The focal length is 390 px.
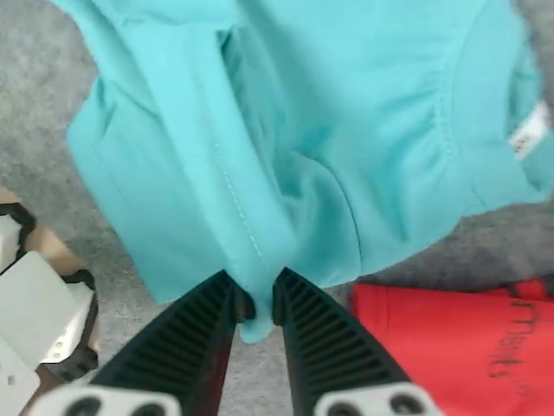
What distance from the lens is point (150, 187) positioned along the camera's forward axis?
199 mm

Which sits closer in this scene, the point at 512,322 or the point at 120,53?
the point at 120,53

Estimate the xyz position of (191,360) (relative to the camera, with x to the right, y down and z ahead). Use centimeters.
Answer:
(-2.1, 3.5, 9.0)

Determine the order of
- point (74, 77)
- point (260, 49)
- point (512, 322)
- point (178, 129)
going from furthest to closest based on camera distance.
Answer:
point (512, 322) > point (74, 77) > point (260, 49) > point (178, 129)

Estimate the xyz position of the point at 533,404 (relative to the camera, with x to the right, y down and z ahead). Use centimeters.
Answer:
(15.0, 11.8, 23.4)

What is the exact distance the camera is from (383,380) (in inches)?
3.23

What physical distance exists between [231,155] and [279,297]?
0.165 ft

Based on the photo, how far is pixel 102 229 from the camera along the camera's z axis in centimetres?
22.1

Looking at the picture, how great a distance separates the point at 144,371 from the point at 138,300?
0.17 metres

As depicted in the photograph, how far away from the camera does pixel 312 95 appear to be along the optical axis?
0.17 metres

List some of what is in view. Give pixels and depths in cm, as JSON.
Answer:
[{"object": "red shirt", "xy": [441, 347], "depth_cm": 22.1}, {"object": "teal shirt", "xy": [346, 130], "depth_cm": 16.9}]

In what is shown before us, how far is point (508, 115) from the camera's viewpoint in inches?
6.37

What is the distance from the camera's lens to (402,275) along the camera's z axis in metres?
0.23

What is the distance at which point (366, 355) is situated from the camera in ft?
0.30

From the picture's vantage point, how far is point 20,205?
21.7cm

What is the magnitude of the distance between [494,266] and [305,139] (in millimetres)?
136

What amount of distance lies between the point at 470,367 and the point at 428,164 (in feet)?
0.45

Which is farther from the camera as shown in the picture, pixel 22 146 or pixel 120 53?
pixel 22 146
